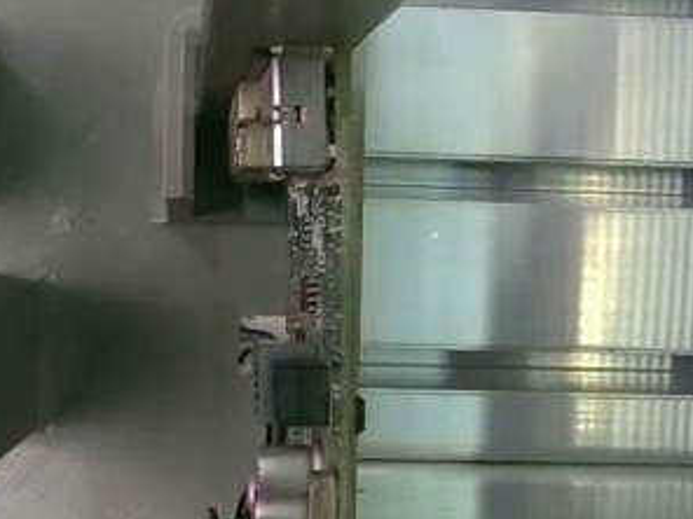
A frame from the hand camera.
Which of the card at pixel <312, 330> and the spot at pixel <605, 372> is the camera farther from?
spot at pixel <605, 372>
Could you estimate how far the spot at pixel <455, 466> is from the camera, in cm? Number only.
19.8
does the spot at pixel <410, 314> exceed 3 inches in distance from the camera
yes
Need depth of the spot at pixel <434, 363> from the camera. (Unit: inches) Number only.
7.8
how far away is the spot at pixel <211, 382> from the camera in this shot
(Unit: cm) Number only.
18.6
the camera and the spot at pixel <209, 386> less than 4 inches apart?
no
